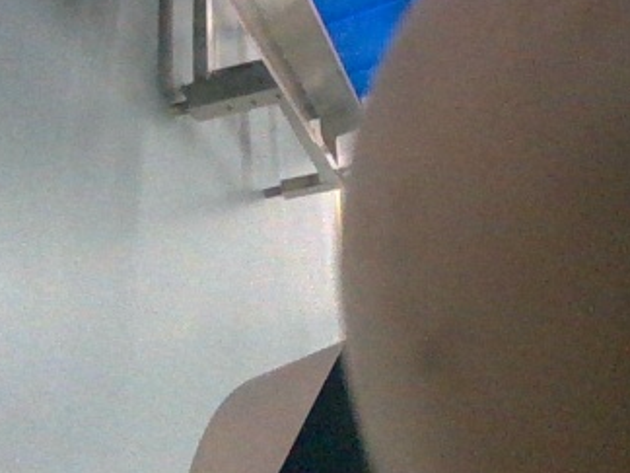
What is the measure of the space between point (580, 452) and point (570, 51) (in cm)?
3.2

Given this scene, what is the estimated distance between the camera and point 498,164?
0.211ft

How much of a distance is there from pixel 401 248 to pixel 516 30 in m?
0.02

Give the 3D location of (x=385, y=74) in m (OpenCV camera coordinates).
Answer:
(0.007, -0.016, 0.077)

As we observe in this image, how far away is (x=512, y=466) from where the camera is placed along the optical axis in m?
0.06

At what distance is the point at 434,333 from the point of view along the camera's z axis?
0.223ft

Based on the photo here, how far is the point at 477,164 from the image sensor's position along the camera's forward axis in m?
0.07

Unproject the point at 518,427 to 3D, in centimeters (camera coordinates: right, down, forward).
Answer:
(1.6, 1.5, 6.3)

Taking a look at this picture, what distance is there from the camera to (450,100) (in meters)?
0.07

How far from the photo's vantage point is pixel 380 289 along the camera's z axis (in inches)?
2.86

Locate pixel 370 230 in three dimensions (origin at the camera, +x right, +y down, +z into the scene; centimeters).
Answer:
(0.5, -0.1, 7.4)

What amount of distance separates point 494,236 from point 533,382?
0.040 ft

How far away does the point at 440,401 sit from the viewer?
6.8 centimetres

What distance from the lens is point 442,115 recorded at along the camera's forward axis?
0.227 ft

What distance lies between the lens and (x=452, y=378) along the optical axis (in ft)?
0.22
